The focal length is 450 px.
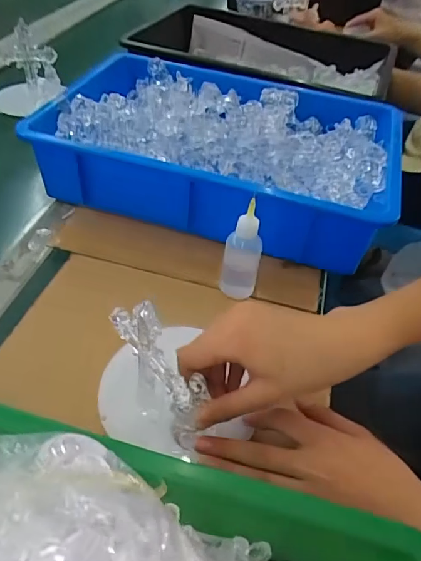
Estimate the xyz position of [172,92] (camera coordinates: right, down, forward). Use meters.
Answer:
(-0.051, -0.252, 0.604)

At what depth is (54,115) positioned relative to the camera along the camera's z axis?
533mm

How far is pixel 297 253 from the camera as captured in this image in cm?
48.4

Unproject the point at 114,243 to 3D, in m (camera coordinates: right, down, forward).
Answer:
(-0.109, -0.042, 0.508)

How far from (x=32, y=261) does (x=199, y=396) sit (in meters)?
0.264

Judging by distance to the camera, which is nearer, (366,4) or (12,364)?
(12,364)

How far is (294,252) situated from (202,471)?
0.952ft

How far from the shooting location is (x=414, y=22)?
1.448 m

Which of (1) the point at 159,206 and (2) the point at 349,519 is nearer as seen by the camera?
(2) the point at 349,519

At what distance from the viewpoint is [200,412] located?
1.029 ft

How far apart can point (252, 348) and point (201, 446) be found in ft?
0.298

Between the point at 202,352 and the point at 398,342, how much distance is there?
0.449 feet

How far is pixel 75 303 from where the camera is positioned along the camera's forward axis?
428mm

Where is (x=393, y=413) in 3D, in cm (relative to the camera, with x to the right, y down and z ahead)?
(20.8, 15.2, 51.3)

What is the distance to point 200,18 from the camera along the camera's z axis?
86.7 cm

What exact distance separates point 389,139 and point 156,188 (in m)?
0.300

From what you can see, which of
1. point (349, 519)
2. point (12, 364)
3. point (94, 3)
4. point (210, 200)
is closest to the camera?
point (349, 519)

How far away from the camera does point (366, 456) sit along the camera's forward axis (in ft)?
1.016

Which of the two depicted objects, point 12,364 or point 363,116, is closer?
point 12,364

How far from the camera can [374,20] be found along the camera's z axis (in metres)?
1.006

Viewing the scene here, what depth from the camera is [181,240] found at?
516 mm

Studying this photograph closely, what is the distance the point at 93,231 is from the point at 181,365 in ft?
0.877

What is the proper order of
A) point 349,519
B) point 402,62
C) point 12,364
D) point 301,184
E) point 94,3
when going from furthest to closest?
point 94,3 > point 402,62 > point 301,184 > point 12,364 > point 349,519
